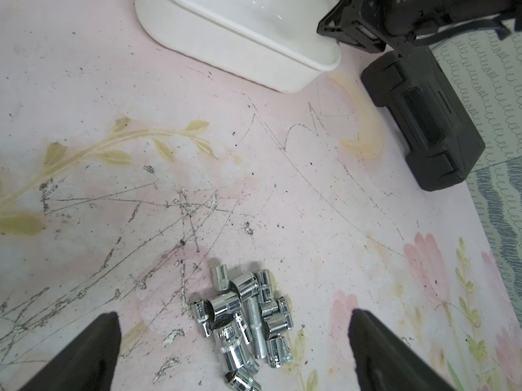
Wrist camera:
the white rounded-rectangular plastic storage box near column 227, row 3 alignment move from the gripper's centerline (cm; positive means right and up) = (-1.0, 12.1)
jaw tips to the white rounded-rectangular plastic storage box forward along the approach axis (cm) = 35.8
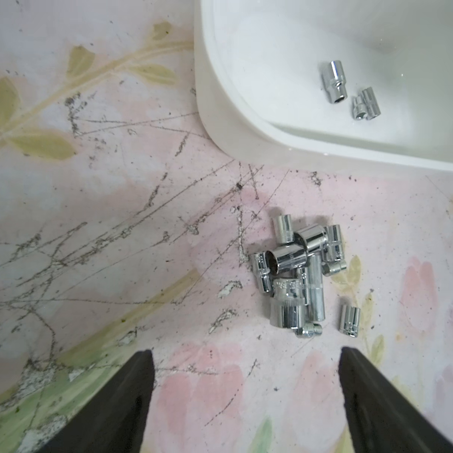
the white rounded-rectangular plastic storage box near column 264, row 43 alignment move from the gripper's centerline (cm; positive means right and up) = (1.4, 11.5)
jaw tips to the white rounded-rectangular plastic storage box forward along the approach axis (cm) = 17.5
